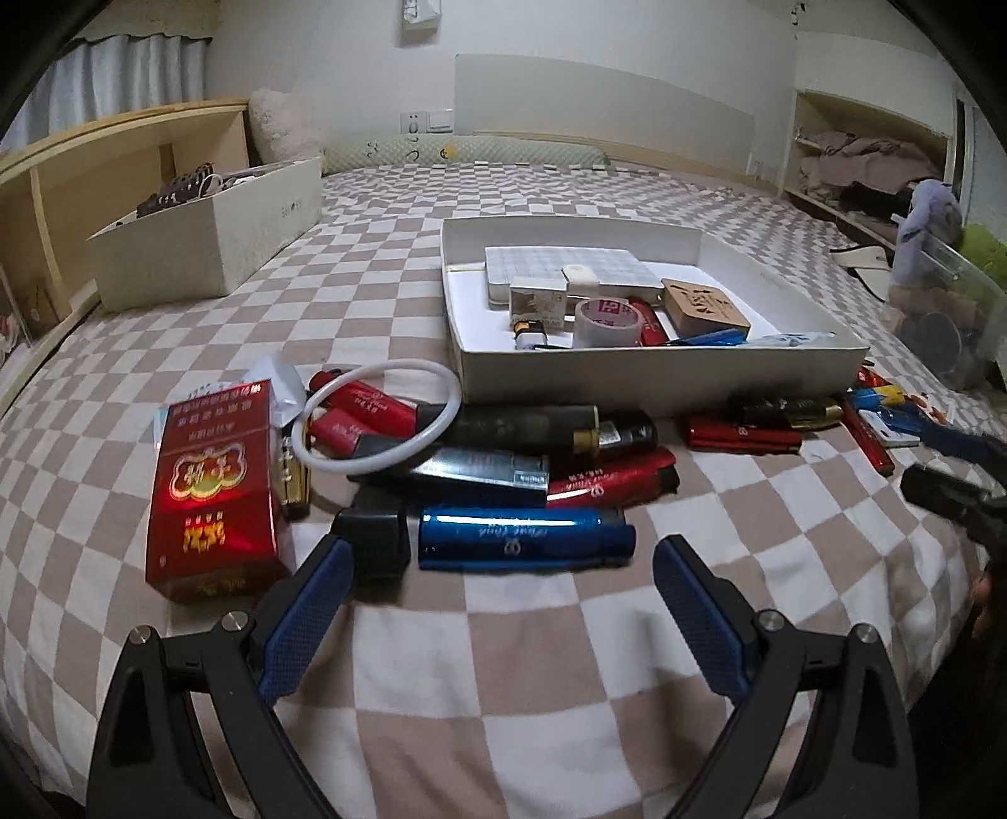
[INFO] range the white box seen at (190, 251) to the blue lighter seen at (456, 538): 41.8 cm
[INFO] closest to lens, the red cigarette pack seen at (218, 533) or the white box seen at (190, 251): the red cigarette pack
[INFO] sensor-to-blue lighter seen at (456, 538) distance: 13.2 cm
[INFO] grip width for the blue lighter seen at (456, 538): 2.3 cm
